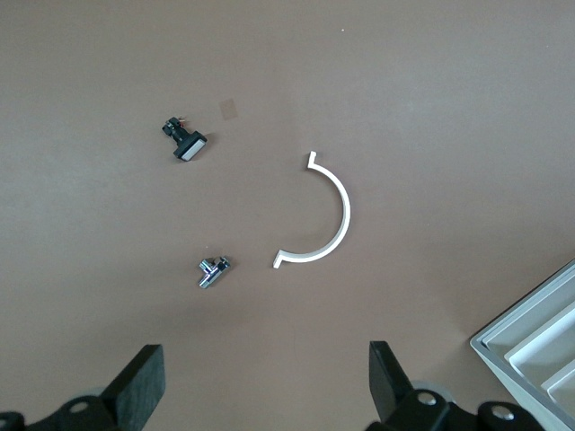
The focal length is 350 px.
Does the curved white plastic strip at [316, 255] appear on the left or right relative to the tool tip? right
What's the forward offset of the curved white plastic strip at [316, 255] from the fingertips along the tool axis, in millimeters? 395
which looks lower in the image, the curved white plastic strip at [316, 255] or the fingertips the fingertips
